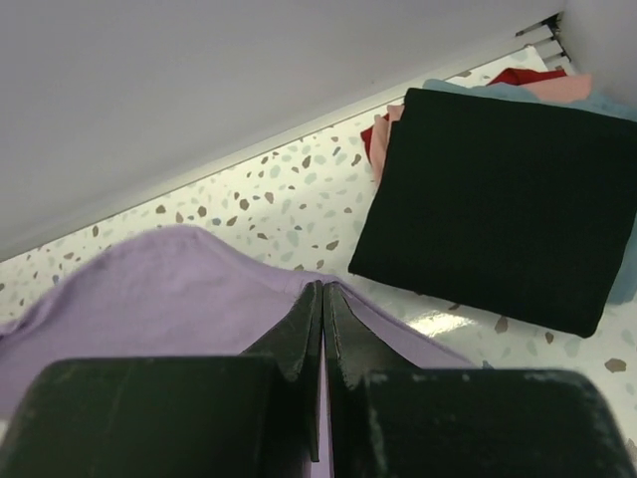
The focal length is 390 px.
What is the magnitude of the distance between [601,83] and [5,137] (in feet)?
2.50

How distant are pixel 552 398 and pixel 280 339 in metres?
0.07

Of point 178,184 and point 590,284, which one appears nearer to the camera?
point 590,284

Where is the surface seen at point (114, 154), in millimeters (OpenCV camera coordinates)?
(-308, -132, 566)

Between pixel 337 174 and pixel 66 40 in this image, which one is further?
pixel 337 174

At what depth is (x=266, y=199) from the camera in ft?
1.87

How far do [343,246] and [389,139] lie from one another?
14.8cm

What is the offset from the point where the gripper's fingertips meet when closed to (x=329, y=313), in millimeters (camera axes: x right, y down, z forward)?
(2, 1, -39)

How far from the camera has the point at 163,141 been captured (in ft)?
1.86

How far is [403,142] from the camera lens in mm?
434

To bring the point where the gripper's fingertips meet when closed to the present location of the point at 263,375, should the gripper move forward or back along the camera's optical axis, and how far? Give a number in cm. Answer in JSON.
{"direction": "back", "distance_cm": 11.3}

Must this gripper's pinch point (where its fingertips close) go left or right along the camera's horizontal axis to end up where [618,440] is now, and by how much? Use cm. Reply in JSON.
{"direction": "right", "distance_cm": 2.4}

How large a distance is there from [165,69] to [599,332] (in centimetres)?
56.9

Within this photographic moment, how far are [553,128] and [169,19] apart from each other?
0.41 metres

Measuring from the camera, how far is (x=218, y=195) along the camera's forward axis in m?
0.60

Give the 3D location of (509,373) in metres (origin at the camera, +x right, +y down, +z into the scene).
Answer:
(0.016, 0.011, 0.033)

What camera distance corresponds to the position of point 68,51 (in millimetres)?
408

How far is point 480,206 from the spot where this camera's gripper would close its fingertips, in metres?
0.29

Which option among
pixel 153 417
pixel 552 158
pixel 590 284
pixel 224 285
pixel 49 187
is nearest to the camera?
pixel 153 417

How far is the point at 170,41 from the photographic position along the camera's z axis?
0.43 metres

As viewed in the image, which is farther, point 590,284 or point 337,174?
point 337,174

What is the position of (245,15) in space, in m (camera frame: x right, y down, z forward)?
(-0.088, -0.250, 0.423)

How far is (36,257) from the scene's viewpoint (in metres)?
0.67

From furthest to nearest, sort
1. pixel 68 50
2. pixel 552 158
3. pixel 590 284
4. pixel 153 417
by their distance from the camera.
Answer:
1. pixel 68 50
2. pixel 552 158
3. pixel 590 284
4. pixel 153 417

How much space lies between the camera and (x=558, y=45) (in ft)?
1.77

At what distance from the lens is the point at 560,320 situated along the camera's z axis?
363 mm

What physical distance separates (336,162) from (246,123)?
0.15 m
